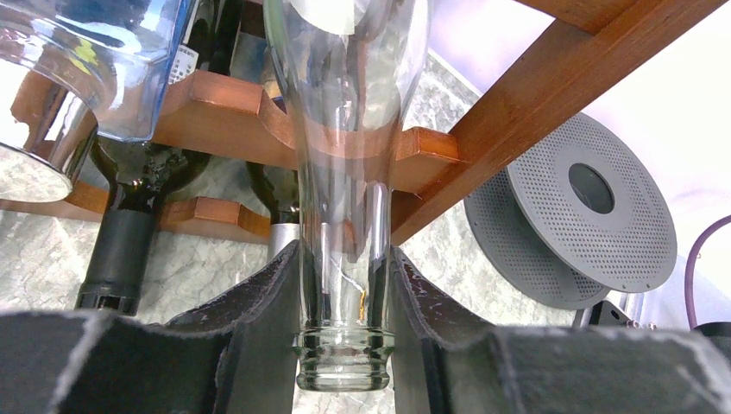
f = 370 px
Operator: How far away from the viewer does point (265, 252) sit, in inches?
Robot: approximately 10.9 in
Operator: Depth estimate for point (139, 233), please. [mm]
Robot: approximately 217 mm
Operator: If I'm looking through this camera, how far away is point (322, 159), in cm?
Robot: approximately 12.7 cm
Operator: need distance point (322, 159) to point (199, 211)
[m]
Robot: approximately 0.150 m
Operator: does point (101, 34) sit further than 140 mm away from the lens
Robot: no
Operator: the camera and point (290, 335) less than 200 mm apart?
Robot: yes
